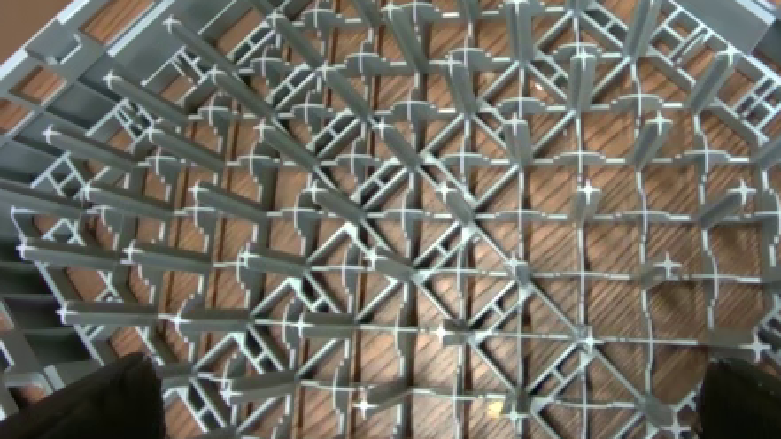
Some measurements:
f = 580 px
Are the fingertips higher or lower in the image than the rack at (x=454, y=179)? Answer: Lower
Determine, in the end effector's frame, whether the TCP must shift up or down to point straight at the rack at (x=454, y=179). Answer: Down
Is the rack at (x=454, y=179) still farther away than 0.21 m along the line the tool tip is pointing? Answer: Yes
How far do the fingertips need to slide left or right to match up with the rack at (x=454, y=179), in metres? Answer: Right by 0.014 m
